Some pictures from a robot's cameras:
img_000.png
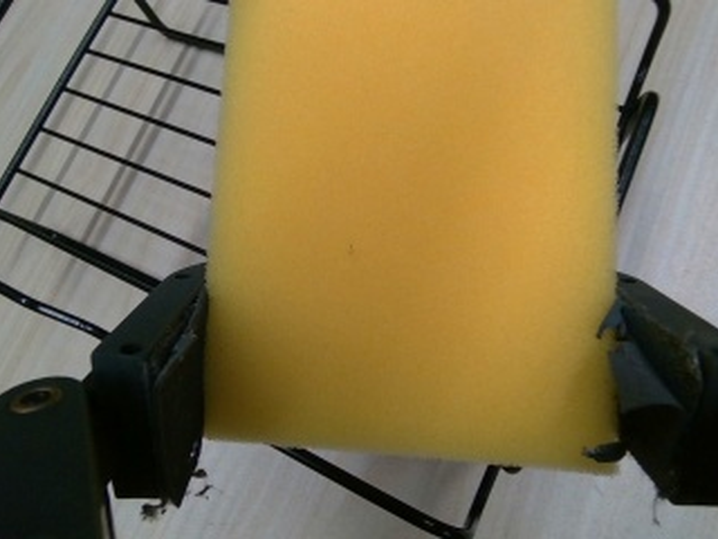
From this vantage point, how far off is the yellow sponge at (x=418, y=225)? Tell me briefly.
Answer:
About 83 mm from the camera.
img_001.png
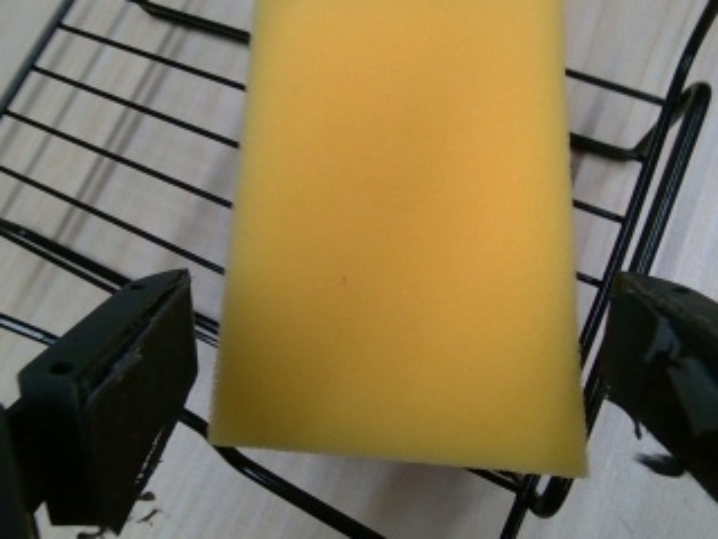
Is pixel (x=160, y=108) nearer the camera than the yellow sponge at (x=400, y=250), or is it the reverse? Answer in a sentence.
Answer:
The yellow sponge at (x=400, y=250) is closest.
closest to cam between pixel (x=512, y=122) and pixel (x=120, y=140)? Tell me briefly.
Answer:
Closer: pixel (x=512, y=122)
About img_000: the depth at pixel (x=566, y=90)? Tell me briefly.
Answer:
Somewhere near 83 mm.
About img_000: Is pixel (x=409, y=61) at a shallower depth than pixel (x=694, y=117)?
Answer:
Yes
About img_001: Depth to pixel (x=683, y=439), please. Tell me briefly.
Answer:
Depth: 72 mm.
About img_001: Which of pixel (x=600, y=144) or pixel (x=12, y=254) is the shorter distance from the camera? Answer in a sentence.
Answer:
It looks like pixel (x=600, y=144) is nearer.
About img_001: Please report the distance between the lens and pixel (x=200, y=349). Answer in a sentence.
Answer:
It's roughly 168 mm from the lens.
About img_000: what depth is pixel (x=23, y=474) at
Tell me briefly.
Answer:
Around 52 mm.
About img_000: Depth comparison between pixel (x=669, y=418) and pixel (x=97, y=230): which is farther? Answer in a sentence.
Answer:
Pixel (x=97, y=230) is the more distant one.
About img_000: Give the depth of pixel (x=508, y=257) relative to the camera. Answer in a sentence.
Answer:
I'd estimate 82 mm.
